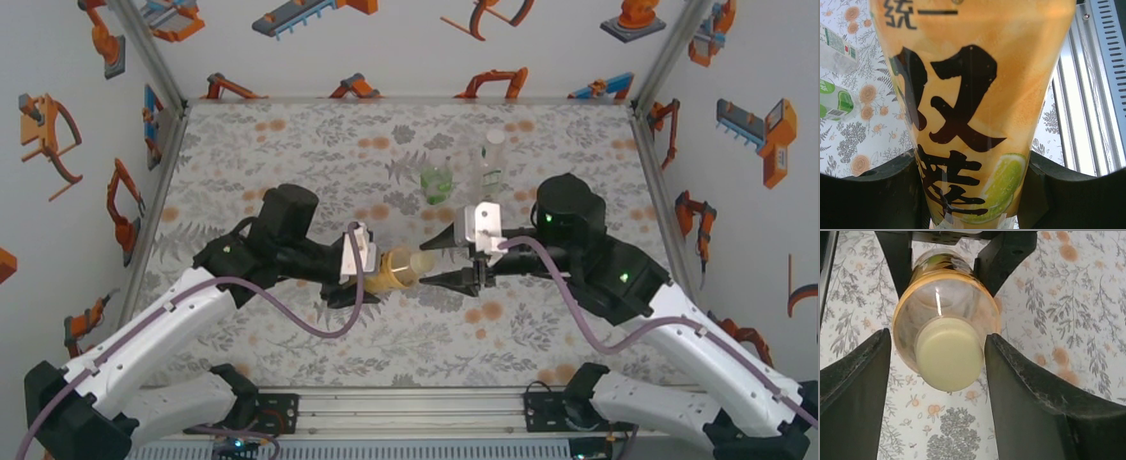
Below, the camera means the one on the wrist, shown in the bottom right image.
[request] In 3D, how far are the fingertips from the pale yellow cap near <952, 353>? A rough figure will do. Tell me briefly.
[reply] About 1 cm from the pale yellow cap near <952, 353>.
